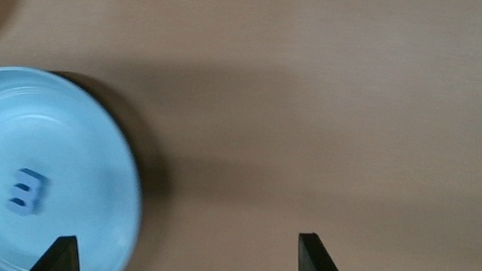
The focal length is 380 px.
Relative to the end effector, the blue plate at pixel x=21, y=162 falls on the left.
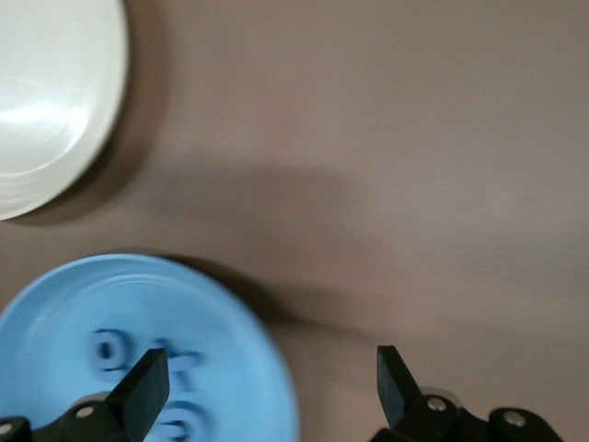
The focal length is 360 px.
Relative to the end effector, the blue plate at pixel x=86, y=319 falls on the left.
